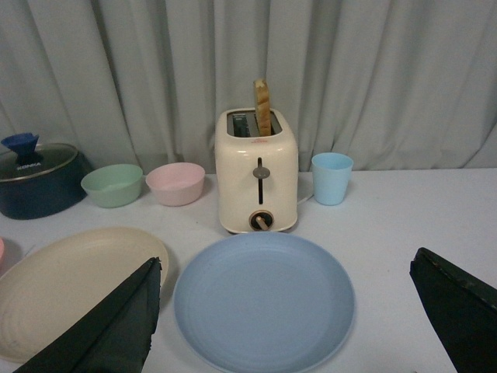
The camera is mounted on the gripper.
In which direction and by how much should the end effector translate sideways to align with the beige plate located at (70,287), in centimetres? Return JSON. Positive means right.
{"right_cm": -25.4}
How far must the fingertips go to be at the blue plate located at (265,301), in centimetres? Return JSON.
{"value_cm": 31.8}
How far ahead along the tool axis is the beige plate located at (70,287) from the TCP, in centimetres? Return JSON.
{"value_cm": 22.0}
